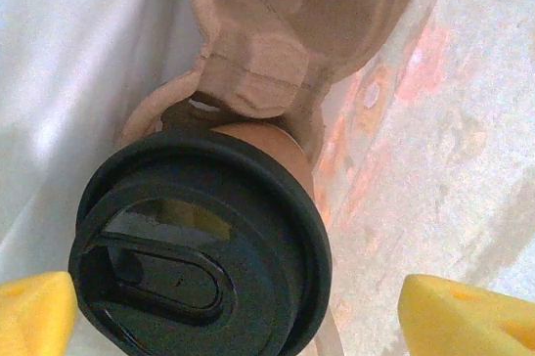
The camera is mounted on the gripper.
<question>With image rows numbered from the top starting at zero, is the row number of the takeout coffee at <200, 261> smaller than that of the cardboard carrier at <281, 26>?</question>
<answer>No.</answer>
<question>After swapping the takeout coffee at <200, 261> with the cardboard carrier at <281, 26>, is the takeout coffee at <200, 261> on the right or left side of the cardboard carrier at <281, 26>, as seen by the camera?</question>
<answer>Right.</answer>
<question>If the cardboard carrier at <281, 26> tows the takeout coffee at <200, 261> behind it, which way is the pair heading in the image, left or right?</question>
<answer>Right.</answer>
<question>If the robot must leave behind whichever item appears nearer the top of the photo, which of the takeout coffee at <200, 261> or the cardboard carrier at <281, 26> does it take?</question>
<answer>The takeout coffee.</answer>
